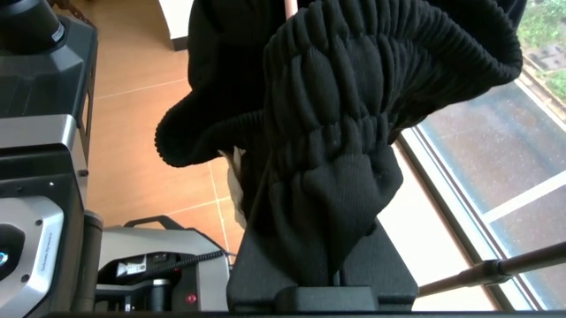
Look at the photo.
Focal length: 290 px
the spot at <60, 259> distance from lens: 1.1 ft
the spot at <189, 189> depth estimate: 4.2 ft
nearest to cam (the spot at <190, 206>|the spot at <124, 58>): the spot at <190, 206>
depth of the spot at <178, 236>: 3.1 ft
